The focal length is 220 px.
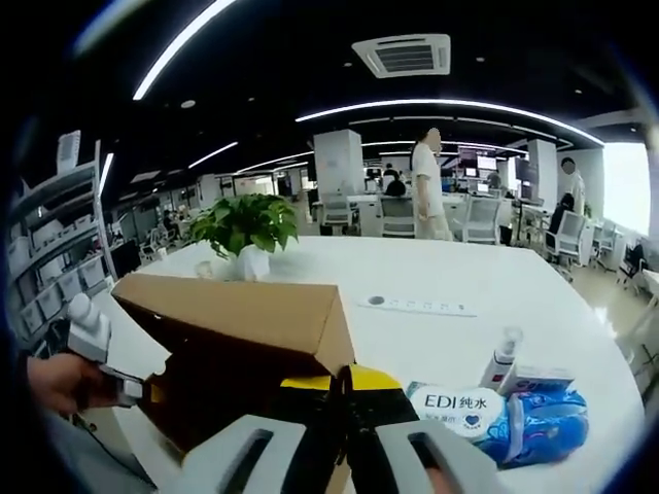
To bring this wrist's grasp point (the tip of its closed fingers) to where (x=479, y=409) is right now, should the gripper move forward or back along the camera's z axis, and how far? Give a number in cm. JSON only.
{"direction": "forward", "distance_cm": 3.5}

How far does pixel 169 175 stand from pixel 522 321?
690.7 centimetres

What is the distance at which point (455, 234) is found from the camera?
7.778 ft

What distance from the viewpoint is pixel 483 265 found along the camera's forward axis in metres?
0.669

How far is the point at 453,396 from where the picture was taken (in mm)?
191

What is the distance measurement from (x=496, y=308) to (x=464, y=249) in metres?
0.474

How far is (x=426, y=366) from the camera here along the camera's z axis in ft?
1.040

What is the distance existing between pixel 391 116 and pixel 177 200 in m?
6.025

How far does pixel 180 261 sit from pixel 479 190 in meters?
3.624

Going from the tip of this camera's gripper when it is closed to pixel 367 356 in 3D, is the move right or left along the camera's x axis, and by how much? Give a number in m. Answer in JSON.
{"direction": "right", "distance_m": 0.035}

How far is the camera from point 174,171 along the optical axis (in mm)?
4288

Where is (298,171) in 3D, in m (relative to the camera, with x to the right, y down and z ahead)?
(-1.141, -2.523, 5.385)

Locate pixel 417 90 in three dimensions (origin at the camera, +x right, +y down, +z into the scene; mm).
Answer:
(1362, -3113, 2749)

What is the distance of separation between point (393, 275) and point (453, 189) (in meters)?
5.265

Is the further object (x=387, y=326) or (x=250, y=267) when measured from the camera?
(x=250, y=267)

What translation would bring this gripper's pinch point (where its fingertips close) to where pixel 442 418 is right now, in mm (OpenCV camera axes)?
(95, 106, 41)

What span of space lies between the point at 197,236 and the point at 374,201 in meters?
2.785

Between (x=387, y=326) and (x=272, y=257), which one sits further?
(x=272, y=257)

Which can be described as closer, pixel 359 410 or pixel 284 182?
pixel 359 410

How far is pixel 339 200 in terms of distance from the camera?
3.371m

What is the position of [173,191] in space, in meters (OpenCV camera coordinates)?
(-4.606, -2.026, 4.443)

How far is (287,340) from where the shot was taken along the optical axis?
8.0cm

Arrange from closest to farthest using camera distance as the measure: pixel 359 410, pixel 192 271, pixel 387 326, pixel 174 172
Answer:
pixel 359 410 → pixel 387 326 → pixel 192 271 → pixel 174 172

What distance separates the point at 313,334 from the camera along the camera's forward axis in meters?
0.081

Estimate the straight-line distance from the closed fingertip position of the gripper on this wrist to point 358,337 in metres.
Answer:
0.301

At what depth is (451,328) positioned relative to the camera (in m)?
0.396

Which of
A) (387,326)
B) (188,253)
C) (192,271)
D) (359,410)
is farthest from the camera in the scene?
(188,253)
